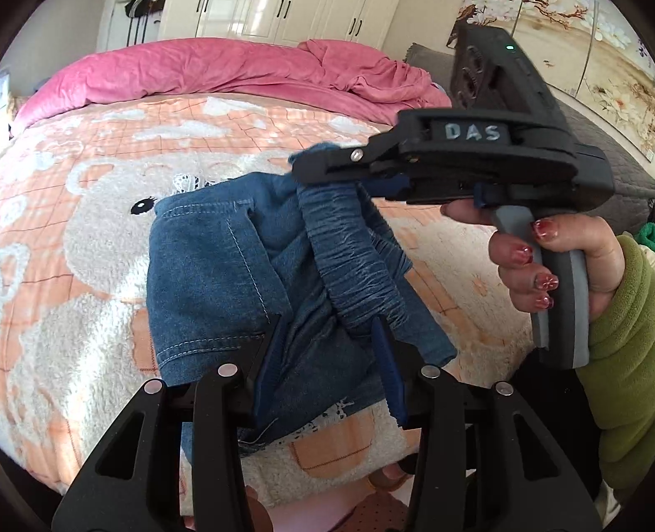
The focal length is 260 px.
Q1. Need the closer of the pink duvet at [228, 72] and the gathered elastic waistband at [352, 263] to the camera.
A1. The gathered elastic waistband is closer to the camera.

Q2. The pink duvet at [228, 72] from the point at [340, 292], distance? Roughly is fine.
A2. Approximately 83 centimeters.

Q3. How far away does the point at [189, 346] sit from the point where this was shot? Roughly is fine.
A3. I'd say 10 centimeters.

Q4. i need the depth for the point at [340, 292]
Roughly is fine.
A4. Approximately 13 centimeters.

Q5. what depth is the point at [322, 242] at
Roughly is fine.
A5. I'd say 13 centimeters.

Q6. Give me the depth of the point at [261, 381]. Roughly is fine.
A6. I'd estimate 7 centimeters.

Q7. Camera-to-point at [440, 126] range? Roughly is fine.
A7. It's about 7 centimeters away.

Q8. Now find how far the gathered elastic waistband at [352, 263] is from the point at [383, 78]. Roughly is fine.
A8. Best guess: 93 centimeters.

